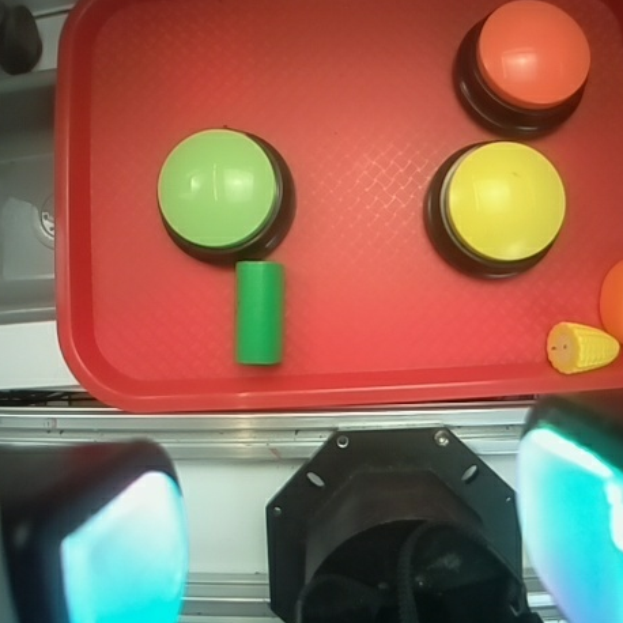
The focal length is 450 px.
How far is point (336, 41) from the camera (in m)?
0.310
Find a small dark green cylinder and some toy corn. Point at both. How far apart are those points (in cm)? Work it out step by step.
Small dark green cylinder: at (259, 312), depth ≈ 26.8 cm
Toy corn: at (581, 347), depth ≈ 27.9 cm
Gap across the image ≈ 20.2 cm
Depth gap = 27.9 − 26.8 = 1.1 cm
Distance = √(gap across the image² + depth gap²) = √(20.2² + 1.1²) = 20.2 cm
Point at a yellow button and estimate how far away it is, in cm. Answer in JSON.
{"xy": [503, 201], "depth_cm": 26.6}
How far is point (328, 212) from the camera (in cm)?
30.3
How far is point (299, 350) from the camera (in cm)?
30.0
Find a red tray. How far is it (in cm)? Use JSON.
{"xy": [68, 248], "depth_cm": 28.8}
